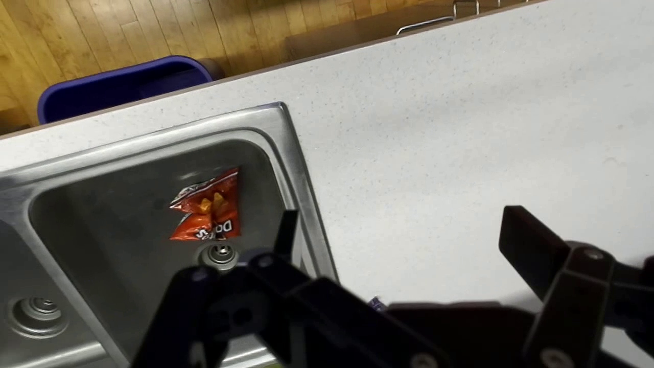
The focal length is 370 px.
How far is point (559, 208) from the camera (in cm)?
69.0
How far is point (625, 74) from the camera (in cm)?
59.2
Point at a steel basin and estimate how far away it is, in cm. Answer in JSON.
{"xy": [92, 258], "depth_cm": 65.4}
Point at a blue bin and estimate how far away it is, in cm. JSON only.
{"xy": [100, 91], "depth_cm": 90.5}
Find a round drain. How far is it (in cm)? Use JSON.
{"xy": [37, 320], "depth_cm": 76.1}
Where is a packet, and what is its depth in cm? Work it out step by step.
Pixel: (207, 200)
Edges: (170, 205), (237, 203)
Size in the image = √((237 - 170)² + (205 - 203)²) = 67 px
Actual size ≈ 11.3 cm
Depth = focal length · actual size / size in the image = 370 · 11.3 / 67 = 62.4 cm
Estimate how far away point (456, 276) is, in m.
0.721
